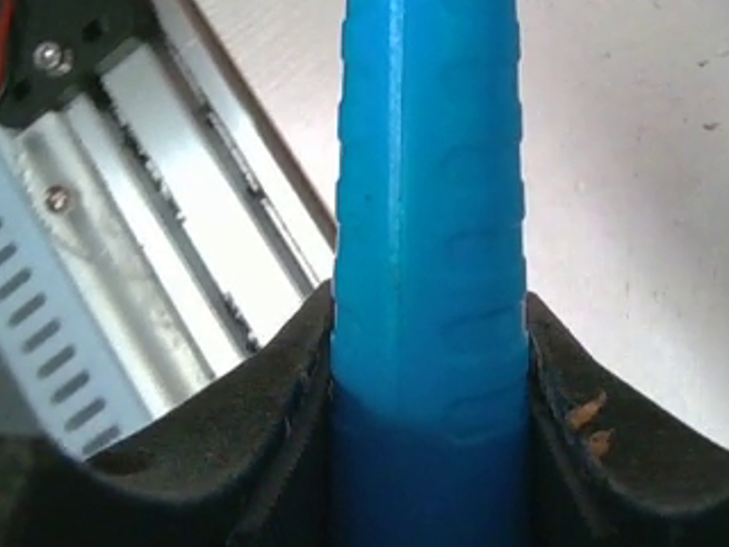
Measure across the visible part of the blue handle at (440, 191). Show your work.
True size ≈ 2.3 cm
Edges: (338, 191), (522, 191)
Size in the image = 522 − 338 = 184 px
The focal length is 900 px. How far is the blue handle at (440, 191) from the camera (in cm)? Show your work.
Distance = focal length × true size ÷ size in the image = 900 × 2.3 ÷ 184 = 11.2 cm
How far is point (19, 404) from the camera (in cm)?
32.3
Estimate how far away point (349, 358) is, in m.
0.11
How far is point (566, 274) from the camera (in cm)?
27.8
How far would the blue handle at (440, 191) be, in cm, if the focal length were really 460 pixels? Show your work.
Distance = focal length × true size ÷ size in the image = 460 × 2.3 ÷ 184 = 5.8 cm
